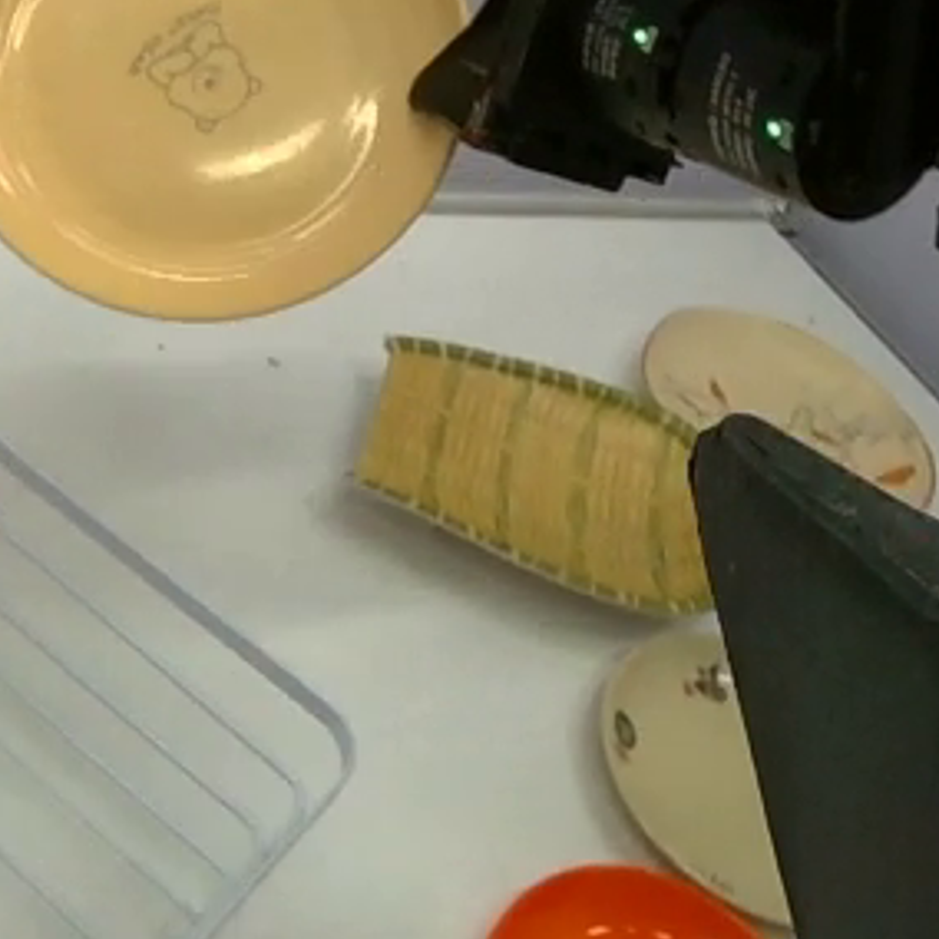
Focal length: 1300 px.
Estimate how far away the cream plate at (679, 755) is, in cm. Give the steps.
Physical span ≈ 12.3 cm
Edges: (648, 639), (710, 889)
Apparent span = √((710 - 648)² + (889 - 639)²) = 258 px
Distance = focal length × physical span / apparent span = 1300 × 12.3 / 258 = 62.0 cm
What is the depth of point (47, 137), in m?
0.48
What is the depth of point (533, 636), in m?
0.64
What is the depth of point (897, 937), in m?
0.09
